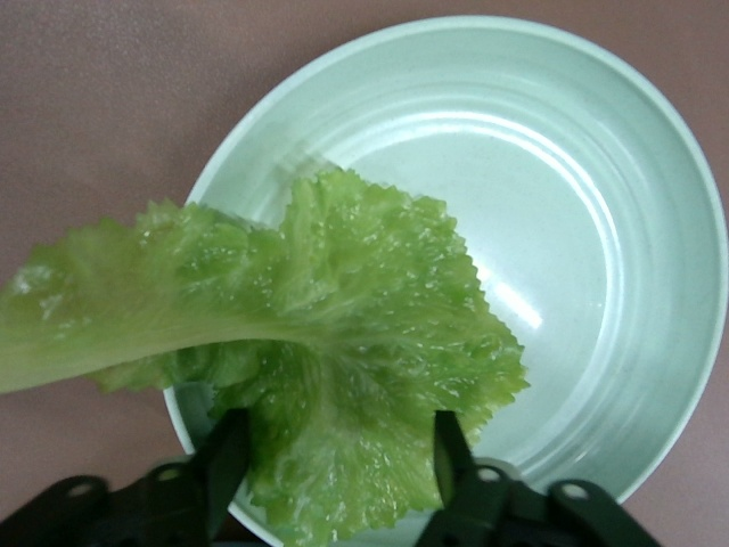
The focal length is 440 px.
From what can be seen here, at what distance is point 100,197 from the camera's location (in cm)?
14.3

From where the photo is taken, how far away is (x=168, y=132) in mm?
142

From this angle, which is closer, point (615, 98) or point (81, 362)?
point (81, 362)

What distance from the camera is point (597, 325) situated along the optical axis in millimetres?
174

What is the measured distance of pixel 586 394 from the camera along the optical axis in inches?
7.10

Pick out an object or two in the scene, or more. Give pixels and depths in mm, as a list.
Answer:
- pale mint plate [592, 228]: 164 mm
- lettuce [342, 343]: 135 mm

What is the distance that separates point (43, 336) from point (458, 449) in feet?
0.359

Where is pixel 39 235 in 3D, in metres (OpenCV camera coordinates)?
(-0.107, -0.014, 0.142)

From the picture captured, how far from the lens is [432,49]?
12.9 centimetres

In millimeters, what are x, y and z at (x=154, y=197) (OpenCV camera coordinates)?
(-71, -27, 146)

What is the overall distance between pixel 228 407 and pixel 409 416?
5.9 cm

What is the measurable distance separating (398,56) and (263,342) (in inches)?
3.64

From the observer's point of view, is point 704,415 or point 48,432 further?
point 704,415

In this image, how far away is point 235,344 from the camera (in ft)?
0.416

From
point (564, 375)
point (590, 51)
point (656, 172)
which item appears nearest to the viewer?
point (590, 51)

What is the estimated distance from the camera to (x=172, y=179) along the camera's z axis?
0.146 m

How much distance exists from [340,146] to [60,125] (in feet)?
0.286

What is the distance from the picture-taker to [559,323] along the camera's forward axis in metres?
0.172
